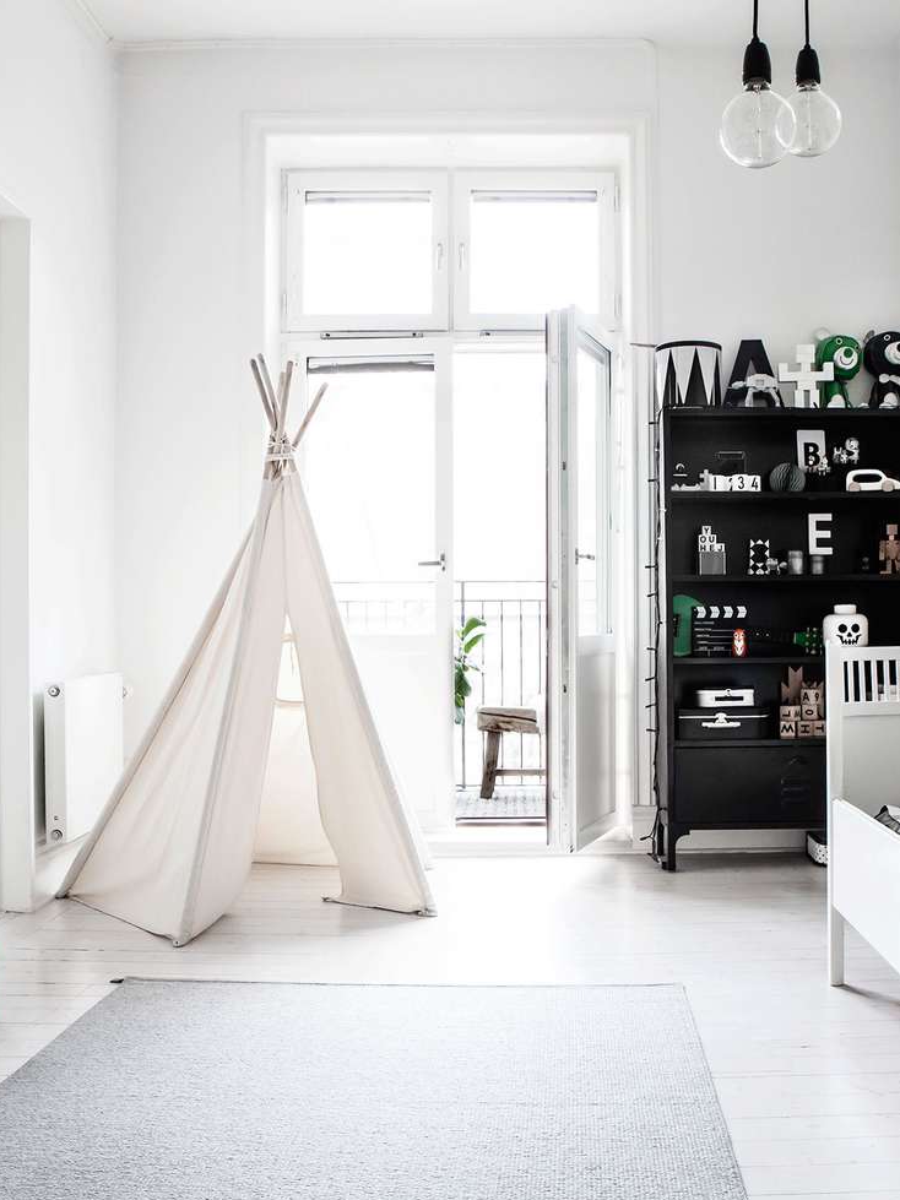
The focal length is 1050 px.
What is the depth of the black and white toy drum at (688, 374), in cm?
398.4
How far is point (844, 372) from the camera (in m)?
3.971
